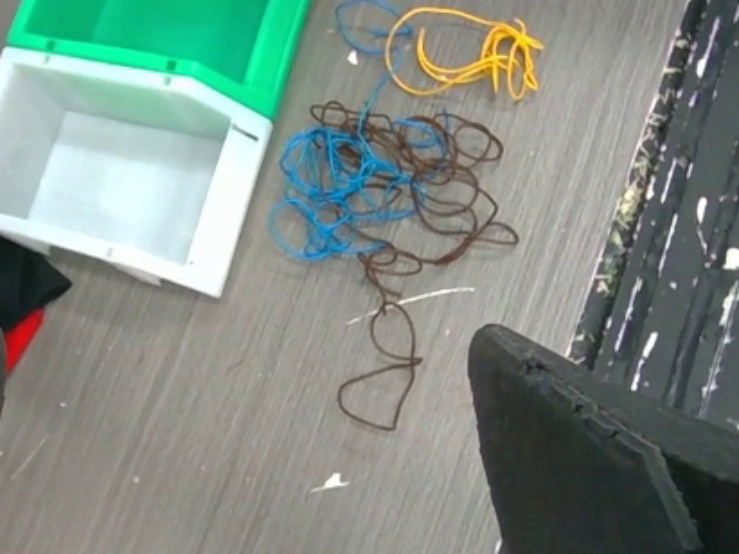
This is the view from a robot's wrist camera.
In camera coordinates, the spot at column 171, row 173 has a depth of 528 mm.
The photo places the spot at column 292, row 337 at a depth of 497 mm.
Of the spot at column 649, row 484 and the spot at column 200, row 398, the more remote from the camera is the spot at column 200, row 398.
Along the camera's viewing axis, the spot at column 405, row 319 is 467 mm out.
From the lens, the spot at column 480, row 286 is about 492 mm away.
